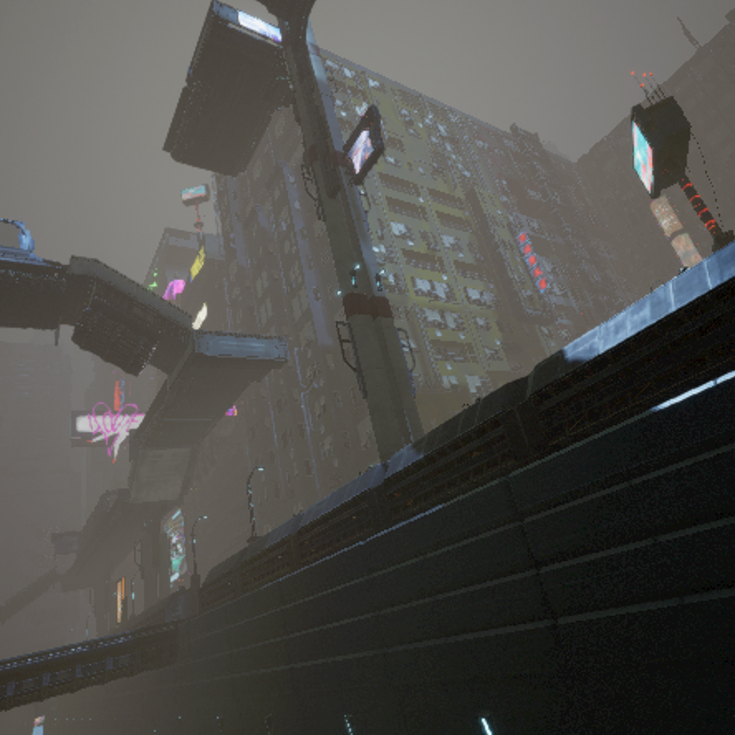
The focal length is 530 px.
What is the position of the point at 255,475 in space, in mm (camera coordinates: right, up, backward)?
(-9690, -9361, -47693)

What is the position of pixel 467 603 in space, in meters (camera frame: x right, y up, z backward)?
(2.27, -5.24, -12.03)

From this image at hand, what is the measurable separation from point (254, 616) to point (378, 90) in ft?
174

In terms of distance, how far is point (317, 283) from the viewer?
42070 millimetres

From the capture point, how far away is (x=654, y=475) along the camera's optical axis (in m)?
8.60

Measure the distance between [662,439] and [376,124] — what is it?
20.7 m

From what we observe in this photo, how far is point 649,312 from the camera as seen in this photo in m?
9.45

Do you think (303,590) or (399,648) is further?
(303,590)

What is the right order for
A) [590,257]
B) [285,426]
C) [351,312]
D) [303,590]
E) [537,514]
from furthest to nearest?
[590,257] > [285,426] > [351,312] > [303,590] > [537,514]

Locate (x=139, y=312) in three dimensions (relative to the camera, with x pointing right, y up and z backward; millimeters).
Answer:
(-12945, 3286, -30922)

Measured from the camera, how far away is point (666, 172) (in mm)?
20104

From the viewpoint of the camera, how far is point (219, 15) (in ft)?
94.3

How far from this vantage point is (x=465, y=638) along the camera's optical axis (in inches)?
475

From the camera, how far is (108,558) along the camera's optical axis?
221 ft

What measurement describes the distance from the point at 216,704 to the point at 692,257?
2555 inches

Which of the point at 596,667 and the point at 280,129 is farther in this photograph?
the point at 280,129

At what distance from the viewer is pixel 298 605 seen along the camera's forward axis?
18.7 meters

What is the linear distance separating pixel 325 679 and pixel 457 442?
931 cm

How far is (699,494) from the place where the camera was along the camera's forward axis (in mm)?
7998

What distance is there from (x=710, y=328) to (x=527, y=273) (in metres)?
44.8

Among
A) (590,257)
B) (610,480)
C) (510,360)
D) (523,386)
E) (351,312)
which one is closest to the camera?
(610,480)

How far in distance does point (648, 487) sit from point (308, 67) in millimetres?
27687

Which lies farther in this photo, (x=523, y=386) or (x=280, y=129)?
(x=280, y=129)
